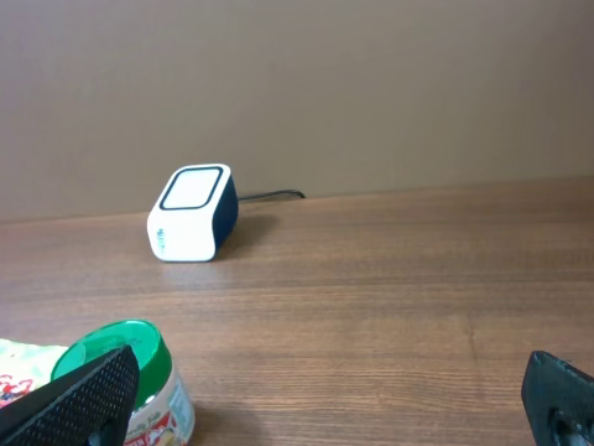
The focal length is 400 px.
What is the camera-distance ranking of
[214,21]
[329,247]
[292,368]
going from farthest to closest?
[214,21], [329,247], [292,368]

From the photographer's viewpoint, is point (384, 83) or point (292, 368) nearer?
point (292, 368)

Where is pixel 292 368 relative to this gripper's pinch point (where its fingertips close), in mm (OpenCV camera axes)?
(-11, 84, 234)

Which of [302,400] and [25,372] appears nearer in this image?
[302,400]

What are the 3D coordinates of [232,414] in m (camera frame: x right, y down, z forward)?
(-0.047, 0.141, 0.301)

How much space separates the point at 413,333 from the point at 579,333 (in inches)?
5.16

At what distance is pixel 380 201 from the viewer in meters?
0.573

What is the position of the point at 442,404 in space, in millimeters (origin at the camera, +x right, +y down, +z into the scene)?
(102, 127, 273)

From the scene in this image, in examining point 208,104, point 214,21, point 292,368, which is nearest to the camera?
point 292,368

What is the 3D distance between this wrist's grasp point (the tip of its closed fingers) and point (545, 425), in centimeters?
4.8

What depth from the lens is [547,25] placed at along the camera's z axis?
46.7cm

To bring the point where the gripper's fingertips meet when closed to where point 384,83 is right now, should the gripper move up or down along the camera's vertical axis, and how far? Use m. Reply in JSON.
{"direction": "up", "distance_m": 0.223}

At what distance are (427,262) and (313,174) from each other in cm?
25.2

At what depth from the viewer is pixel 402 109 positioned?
54.6 cm

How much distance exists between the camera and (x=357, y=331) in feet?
1.156

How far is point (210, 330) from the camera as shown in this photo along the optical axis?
0.392 metres

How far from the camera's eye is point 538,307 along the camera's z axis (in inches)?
13.17

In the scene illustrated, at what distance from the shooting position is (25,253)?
62.4 centimetres

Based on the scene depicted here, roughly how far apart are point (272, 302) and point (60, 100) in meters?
0.468

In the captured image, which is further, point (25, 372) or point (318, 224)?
point (318, 224)

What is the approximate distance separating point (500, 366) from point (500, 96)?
0.378 meters

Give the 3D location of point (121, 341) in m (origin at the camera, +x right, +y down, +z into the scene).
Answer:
(-0.112, 0.076, 0.268)

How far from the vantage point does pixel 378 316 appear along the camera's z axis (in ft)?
1.192

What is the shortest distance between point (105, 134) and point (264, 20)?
0.993ft

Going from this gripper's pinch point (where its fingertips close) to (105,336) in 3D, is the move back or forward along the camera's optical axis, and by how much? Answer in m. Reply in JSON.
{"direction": "forward", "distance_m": 0.179}

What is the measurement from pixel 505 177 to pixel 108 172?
0.619m

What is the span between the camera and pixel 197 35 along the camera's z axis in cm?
54.4
